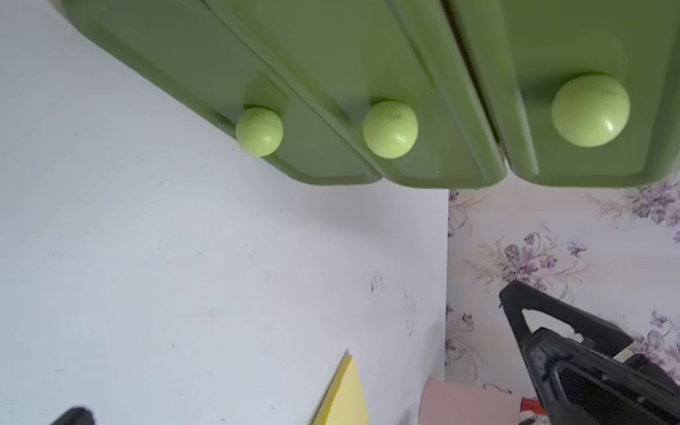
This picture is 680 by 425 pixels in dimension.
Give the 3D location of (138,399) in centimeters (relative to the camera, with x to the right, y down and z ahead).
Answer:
(-9.7, 8.3, 22.3)

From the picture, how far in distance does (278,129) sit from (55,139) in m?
0.097

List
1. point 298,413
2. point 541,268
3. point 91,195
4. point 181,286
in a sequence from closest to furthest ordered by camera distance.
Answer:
point 91,195
point 181,286
point 298,413
point 541,268

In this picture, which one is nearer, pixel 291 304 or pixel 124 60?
pixel 124 60

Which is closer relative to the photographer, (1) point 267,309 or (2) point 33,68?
(2) point 33,68

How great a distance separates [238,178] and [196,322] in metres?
0.083

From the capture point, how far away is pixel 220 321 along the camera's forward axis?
27.0 cm

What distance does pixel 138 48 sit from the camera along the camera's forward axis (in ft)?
0.601

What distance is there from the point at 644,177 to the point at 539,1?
124mm

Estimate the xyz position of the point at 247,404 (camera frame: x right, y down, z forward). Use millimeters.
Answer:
(-58, 112, 294)

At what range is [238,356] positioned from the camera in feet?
0.939

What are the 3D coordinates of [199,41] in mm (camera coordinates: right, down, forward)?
(-55, -63, 172)

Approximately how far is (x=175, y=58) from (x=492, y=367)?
0.723m

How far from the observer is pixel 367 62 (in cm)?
16.5

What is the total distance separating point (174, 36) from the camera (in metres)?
0.170

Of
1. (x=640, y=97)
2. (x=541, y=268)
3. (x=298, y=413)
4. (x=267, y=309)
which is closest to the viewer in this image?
(x=640, y=97)

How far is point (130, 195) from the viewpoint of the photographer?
0.215 meters

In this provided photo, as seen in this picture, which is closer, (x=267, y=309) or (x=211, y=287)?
(x=211, y=287)

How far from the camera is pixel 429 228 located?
24.91 inches

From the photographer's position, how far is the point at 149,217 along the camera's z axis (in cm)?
22.5

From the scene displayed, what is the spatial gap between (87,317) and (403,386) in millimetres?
413

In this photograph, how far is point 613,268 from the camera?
0.703 m

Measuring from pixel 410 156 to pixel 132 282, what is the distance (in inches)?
5.93
